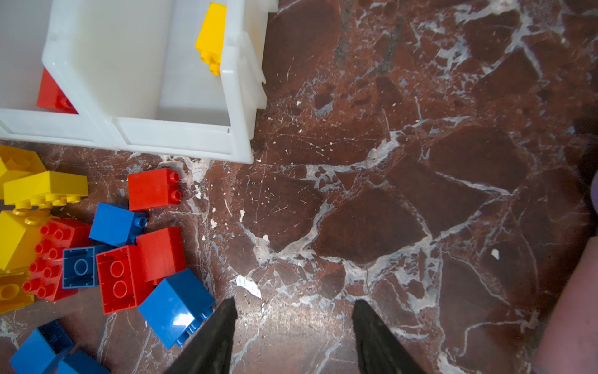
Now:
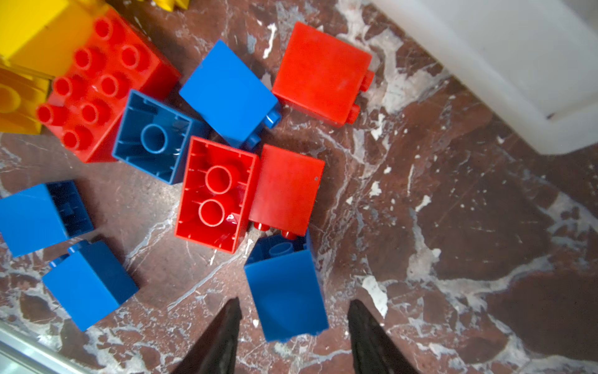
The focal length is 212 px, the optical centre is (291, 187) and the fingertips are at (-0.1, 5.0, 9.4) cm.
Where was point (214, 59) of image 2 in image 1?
[99, 212]
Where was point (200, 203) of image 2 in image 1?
[112, 287]
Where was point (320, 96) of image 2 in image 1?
[151, 198]
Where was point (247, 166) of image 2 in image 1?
[127, 253]
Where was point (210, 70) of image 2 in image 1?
[99, 218]
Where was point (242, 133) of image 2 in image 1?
[123, 238]
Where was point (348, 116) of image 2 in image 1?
[168, 199]
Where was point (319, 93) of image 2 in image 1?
[150, 197]
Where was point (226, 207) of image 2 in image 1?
[126, 281]
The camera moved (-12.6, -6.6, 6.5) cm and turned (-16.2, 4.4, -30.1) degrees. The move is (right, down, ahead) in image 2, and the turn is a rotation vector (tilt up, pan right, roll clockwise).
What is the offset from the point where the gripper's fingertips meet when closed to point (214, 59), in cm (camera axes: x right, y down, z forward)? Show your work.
Same point in image 1: (99, 212)
Lens distortion: small
Without the rotation = (99, 212) rotated by (16.2, -4.4, 30.1) degrees = (83, 32)
Parallax in x = 83 - 214 = -131 px
Pixels from centre = 83 - 291 = -208 px
Depth = (focal length * move right - pixels from centre * move ahead) / parallax = (212 * (-12.6) - (-208) * 6.5) / (-131) = (-2671.2 - (-1352)) / (-131) = -1319.2 / (-131) = 10.1 cm
Right of the camera ~ -3.7 cm
Down from the camera ~ -5.7 cm
From the fingertips = (right, down, depth) - fingertips = (-3.7, -5.7, 10.1) - (-0.1, 5.0, 9.4) = (-3.6, -10.7, 0.7) cm
Between the fingers? no
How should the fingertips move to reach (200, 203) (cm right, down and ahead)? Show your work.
Same point in image 1: (112, 287)
Lens distortion: small
Without the rotation = (112, 287) rotated by (16.2, -4.4, 30.1) degrees = (76, 119)
Parallax in x = 76 - 200 = -124 px
Pixels from centre = 76 - 291 = -215 px
Depth = (focal length * move right - pixels from centre * move ahead) / parallax = (212 * (-12.6) - (-215) * 6.5) / (-124) = (-2671.2 - (-1397.5)) / (-124) = -1273.7 / (-124) = 10.3 cm
Right of the camera = (x - centre x) * depth / focal length = (200 - 291) * 10.3 / 212 = -4.4 cm
Down from the camera = (y - centre y) * depth / focal length = (203 - 187) * 10.3 / 212 = 0.8 cm
From the fingertips = (right, down, depth) - fingertips = (-4.4, 0.8, 10.3) - (-0.1, 5.0, 9.4) = (-4.3, -4.2, 0.9) cm
Between the fingers? no
